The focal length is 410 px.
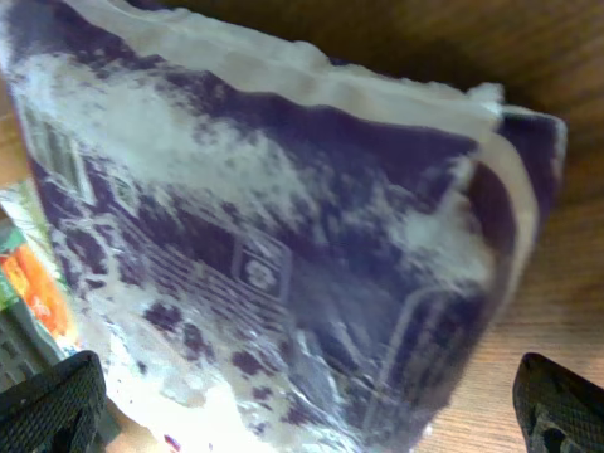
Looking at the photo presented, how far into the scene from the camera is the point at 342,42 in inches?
3.94

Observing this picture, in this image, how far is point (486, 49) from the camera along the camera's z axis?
0.08 meters

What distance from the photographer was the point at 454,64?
0.282 feet

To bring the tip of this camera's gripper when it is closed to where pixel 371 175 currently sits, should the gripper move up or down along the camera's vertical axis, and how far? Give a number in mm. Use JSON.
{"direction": "up", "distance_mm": 42}

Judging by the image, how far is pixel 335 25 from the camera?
0.325ft

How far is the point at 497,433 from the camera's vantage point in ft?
0.42

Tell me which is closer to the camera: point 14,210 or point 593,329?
point 593,329

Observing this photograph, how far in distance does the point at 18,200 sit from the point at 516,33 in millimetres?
189

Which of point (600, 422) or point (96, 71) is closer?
point (600, 422)

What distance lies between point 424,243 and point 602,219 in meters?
0.05

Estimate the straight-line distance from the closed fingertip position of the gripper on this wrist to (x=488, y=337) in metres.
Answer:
0.06

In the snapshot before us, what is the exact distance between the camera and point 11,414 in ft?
0.22

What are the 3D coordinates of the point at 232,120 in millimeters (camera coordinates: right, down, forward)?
(-12, -19, 73)

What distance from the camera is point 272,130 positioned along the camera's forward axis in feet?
0.23

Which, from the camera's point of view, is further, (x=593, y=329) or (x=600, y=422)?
(x=593, y=329)

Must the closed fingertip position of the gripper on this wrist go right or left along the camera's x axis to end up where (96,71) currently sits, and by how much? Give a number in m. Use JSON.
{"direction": "left", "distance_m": 0.045}

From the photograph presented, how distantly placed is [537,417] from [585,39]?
0.07m

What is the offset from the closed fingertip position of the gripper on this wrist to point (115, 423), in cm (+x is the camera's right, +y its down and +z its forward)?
(-29.2, 27.3, 54.1)

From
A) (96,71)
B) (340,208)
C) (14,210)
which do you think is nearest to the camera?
(340,208)

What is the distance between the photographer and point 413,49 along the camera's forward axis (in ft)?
0.30

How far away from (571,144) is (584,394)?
47 millimetres

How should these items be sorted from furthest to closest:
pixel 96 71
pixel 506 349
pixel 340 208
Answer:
1. pixel 506 349
2. pixel 96 71
3. pixel 340 208

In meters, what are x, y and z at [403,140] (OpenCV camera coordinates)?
(0.016, -0.013, 0.063)

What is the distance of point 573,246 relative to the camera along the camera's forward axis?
0.09 m

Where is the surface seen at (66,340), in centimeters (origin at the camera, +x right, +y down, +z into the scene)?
(-12.8, 6.2, 22.1)
